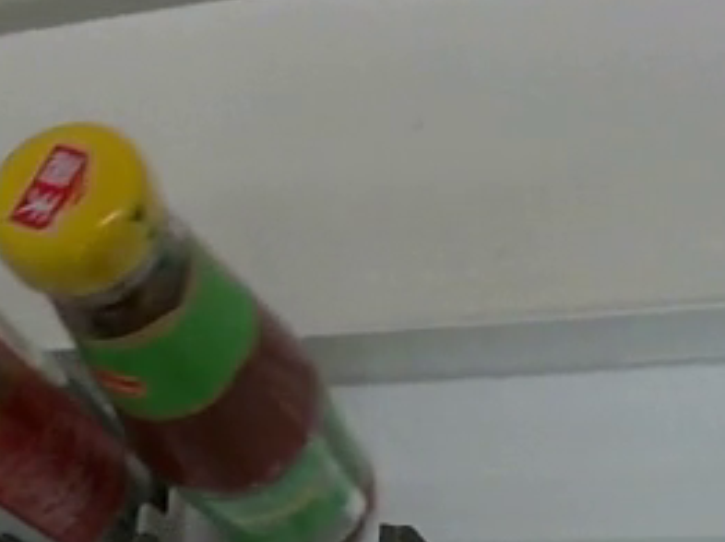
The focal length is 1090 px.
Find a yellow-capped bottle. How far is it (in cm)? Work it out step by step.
Position in the image: (219, 396)
Edge pixels: (111, 400), (252, 294)
Span in the image = √((252 - 111)² + (400 - 294)²) = 176 px
Actual span ≈ 4.0 cm
Depth = focal length × actual span / span in the image = 1090 × 4.0 / 176 = 24.8 cm
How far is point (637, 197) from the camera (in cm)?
39.0
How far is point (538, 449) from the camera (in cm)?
35.9
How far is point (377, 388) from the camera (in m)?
0.381
